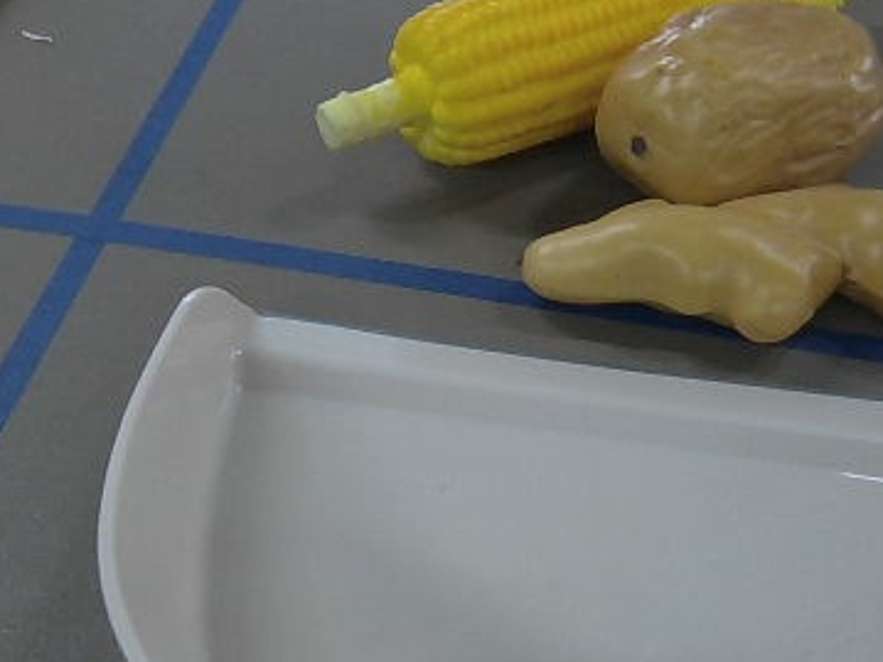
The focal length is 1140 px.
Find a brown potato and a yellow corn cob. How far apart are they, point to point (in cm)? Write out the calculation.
Brown potato: at (751, 97), depth ≈ 31.3 cm
Yellow corn cob: at (505, 65), depth ≈ 33.1 cm
Gap across the image ≈ 6.7 cm
Depth gap = 33.1 - 31.3 = 1.8 cm
Total distance = sqrt(gap across the image^2 + depth gap^2) = sqrt(6.7^2 + 1.8^2) = 6.9 cm
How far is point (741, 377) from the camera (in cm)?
30.9
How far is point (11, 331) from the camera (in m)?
0.322
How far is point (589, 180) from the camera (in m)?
0.360
